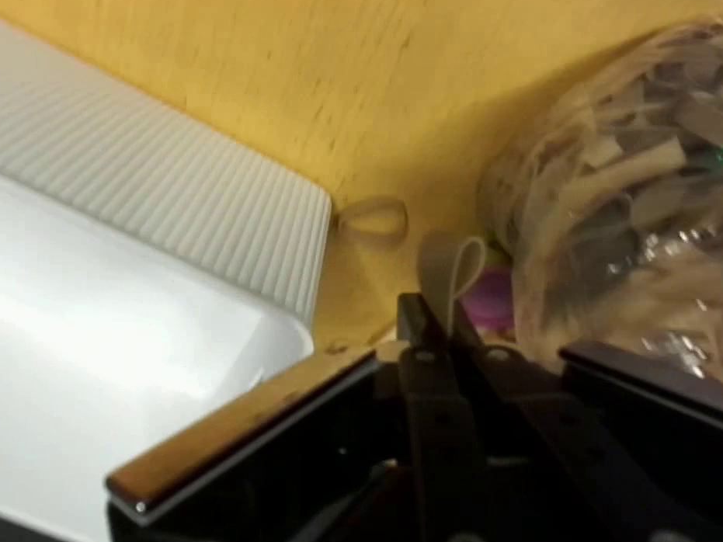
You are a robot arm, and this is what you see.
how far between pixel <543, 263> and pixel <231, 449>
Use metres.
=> 0.177
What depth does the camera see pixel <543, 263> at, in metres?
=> 0.238
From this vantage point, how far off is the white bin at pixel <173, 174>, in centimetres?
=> 30.6
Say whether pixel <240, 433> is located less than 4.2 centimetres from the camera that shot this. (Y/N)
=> N
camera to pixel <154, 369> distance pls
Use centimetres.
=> 50.9
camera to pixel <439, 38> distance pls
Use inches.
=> 13.1
